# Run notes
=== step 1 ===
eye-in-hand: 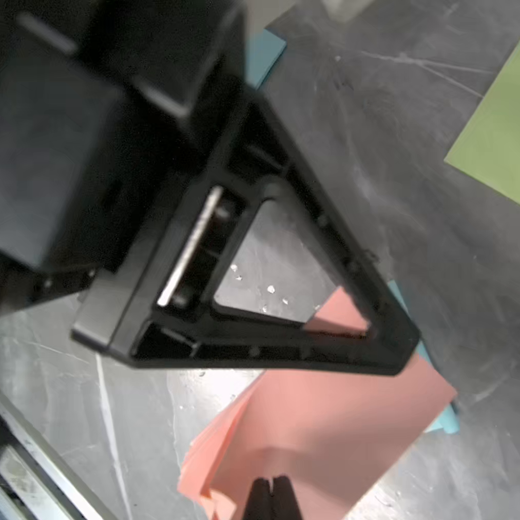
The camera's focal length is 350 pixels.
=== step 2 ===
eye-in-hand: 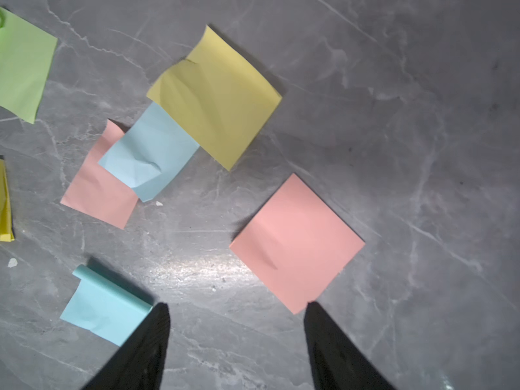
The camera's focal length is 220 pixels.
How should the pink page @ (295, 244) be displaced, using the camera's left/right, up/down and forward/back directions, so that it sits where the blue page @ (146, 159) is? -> left by 12.2 cm; up by 6.5 cm; forward by 0.5 cm
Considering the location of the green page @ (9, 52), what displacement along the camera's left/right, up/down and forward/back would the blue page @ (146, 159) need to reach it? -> left by 12.9 cm; up by 9.1 cm; forward by 1.5 cm
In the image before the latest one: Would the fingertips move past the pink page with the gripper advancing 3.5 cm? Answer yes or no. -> yes
